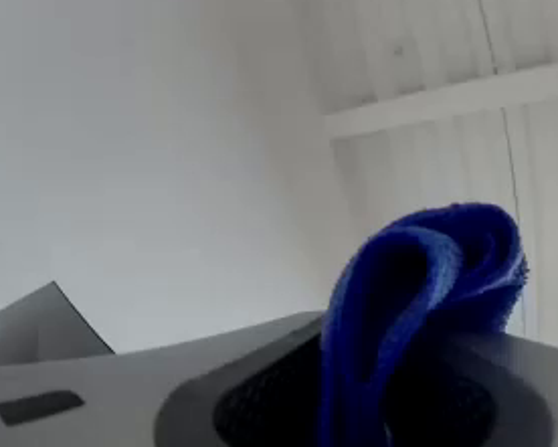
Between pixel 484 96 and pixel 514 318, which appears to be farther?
pixel 514 318

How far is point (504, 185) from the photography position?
2.999 ft

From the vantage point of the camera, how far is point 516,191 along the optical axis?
0.894 metres

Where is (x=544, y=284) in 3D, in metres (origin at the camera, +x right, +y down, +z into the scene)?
(1.056, 0.318, 0.976)

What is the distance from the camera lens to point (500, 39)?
69.7 cm

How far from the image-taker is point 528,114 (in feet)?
2.447

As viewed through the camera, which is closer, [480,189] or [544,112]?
[544,112]

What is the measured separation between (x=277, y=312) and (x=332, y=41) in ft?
3.576

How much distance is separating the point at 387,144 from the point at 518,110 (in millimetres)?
529

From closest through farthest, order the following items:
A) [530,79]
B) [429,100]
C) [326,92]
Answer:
[530,79]
[429,100]
[326,92]

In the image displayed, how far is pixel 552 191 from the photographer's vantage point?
80.4cm

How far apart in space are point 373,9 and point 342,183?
2.521 feet

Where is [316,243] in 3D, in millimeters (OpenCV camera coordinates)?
(150, 85, 1276)

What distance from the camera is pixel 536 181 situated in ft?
2.720

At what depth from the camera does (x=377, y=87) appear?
1.070 metres

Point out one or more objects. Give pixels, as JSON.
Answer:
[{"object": "cloth", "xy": [403, 316]}]

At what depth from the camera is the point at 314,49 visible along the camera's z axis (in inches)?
45.80

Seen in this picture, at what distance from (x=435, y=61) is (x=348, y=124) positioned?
414 mm
